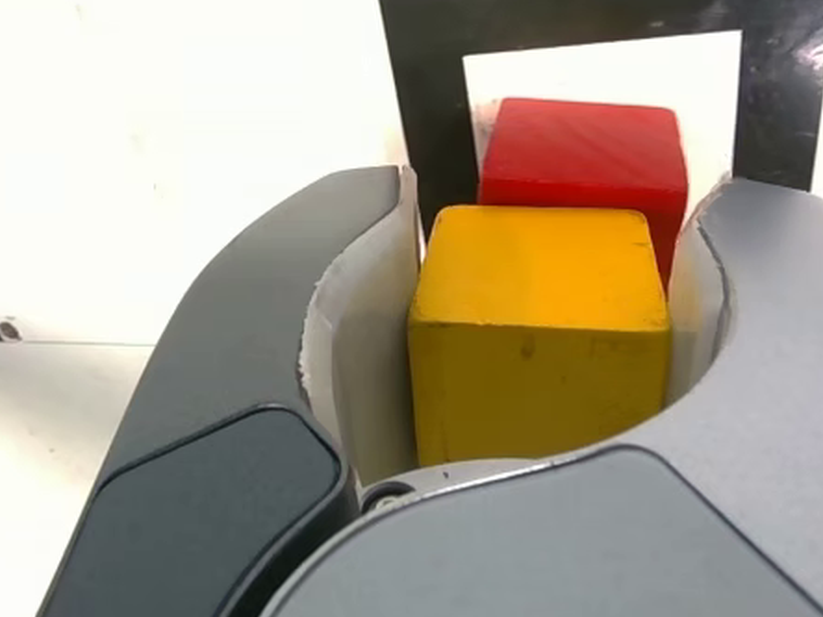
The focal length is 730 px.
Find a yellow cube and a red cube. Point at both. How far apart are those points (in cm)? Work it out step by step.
Yellow cube: at (538, 317), depth ≈ 10.7 cm
Red cube: at (575, 154), depth ≈ 14.7 cm
Offset across the image ≈ 3.2 cm
Depth offset = 14.7 - 10.7 = 4.0 cm
Straight-line distance = √(offset across the image² + depth offset²) = √(3.2² + 4.0²) = 5.1 cm
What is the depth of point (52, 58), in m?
0.195
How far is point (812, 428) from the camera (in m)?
0.062
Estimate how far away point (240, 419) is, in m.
0.074
